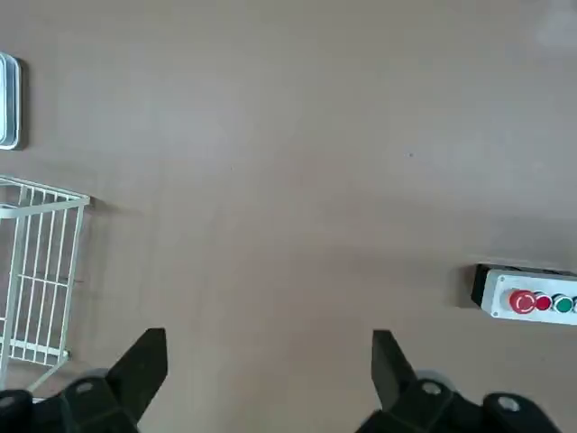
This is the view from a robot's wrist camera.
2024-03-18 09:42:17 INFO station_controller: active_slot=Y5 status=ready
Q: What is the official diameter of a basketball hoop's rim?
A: 18 inches (about 46 cm)
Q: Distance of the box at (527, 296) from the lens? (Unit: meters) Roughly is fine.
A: 0.53 m
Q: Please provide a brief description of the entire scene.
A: The photo shows a mostly empty, smooth, beige-grey surface with two black gripper fingers at the bottom edge. A white wire rack and part of a clear or pale container are on the left, while a light-coloured control panel with red and green buttons is on the right.
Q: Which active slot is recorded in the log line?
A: The active slot recorded is Y5.
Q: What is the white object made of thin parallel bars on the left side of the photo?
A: It appears to be a white wire rack.
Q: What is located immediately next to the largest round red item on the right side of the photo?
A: A smaller red button is immediately next to it.
